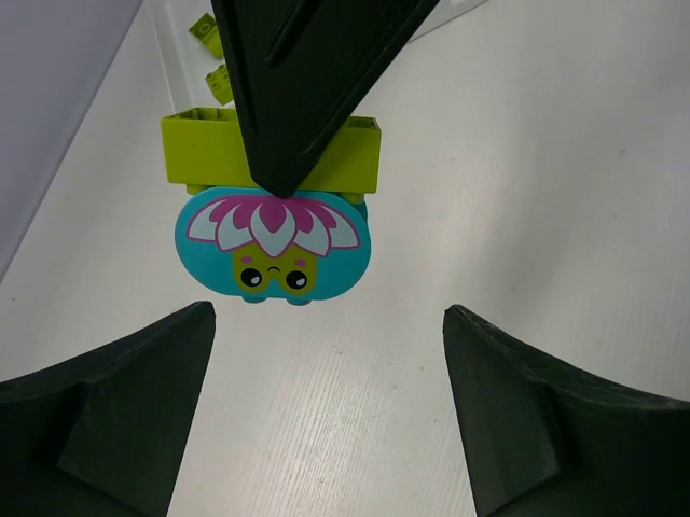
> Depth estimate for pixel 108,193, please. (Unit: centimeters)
48.7 cm
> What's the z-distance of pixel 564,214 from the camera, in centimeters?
33.1 cm
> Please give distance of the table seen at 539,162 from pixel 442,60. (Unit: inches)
5.6 in
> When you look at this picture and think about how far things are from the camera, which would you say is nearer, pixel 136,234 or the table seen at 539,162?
the table seen at 539,162
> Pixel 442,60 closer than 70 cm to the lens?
yep
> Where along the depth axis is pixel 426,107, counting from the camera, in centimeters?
39.4 cm
